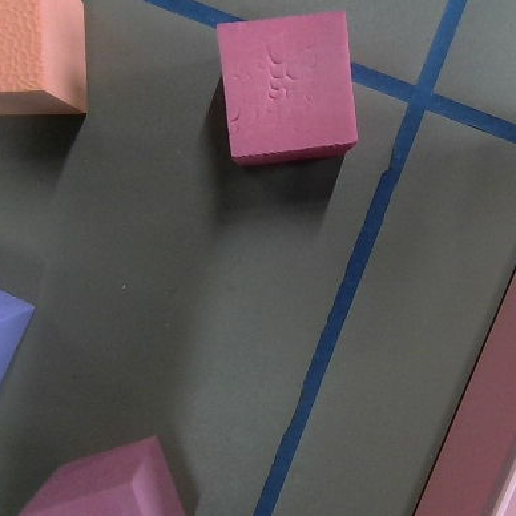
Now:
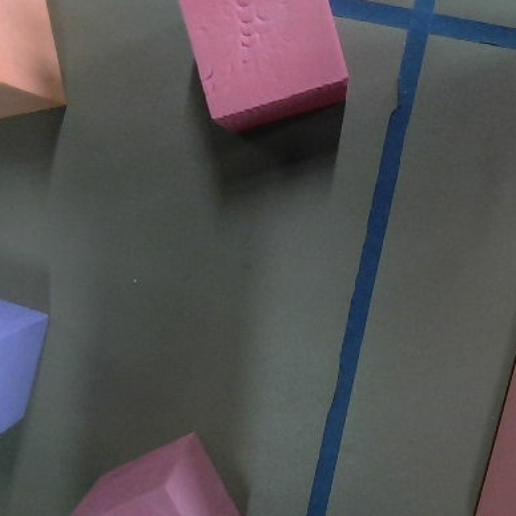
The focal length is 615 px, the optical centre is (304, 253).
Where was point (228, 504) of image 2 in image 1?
[178, 508]
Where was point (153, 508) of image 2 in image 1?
[116, 503]
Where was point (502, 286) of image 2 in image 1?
[455, 341]
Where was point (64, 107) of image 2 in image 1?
[84, 115]
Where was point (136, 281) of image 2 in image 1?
[125, 287]
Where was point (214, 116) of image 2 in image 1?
[234, 154]
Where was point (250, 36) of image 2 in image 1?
[278, 90]
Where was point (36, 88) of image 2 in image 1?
[68, 97]
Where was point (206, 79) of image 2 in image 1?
[232, 120]
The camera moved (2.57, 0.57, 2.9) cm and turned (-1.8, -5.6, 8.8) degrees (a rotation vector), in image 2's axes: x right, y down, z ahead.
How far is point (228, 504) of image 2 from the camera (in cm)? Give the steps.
Same point in image 1: (178, 508)
Lens distortion: small
Without the rotation = (178, 508) rotated by (1.8, 5.6, -8.8) degrees = (278, 494)
Disparity in x = 278 − 228 = 50 px
Pixels from centre = 278 − 304 = -26 px
Depth = (focal length × move right − pixels from centre × move ahead) / disparity = (615 × 2.57 − (-26) × 2.9) / 50 = (1580.55 − (-75.4)) / 50 = 1655.95 / 50 = 33.1 cm
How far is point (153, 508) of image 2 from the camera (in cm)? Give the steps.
Same point in image 1: (116, 503)
Lens distortion: small
Without the rotation = (116, 503) rotated by (1.8, 5.6, -8.8) degrees = (219, 496)
Disparity in x = 219 − 153 = 66 px
Pixels from centre = 219 − 304 = -85 px
Depth = (focal length × move right − pixels from centre × move ahead) / disparity = (615 × 2.57 − (-85) × 2.9) / 66 = (1580.55 − (-246.5)) / 66 = 1827.05 / 66 = 27.7 cm
